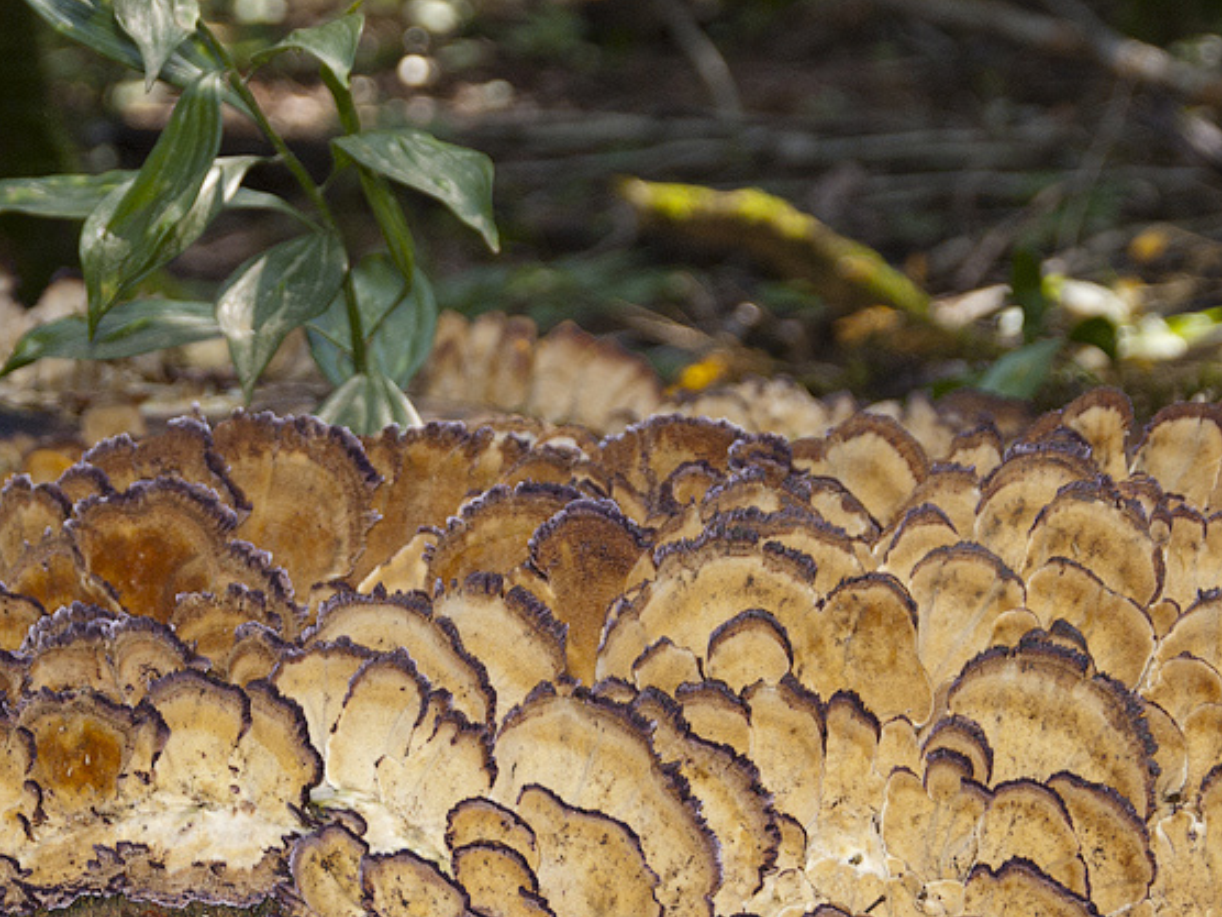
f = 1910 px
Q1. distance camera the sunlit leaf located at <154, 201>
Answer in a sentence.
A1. In camera coordinates, the sunlit leaf located at <154, 201> has a depth of 45.9 centimetres.

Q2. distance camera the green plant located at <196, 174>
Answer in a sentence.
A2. In camera coordinates, the green plant located at <196, 174> has a depth of 46.3 centimetres.

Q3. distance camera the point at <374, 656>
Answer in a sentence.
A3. In camera coordinates, the point at <374, 656> has a depth of 38.3 centimetres.

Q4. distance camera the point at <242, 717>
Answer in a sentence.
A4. In camera coordinates, the point at <242, 717> has a depth of 38.8 centimetres.

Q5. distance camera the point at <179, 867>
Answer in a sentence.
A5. In camera coordinates, the point at <179, 867> has a depth of 39.1 centimetres.

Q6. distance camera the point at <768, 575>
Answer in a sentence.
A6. In camera coordinates, the point at <768, 575> has a depth of 40.1 centimetres.

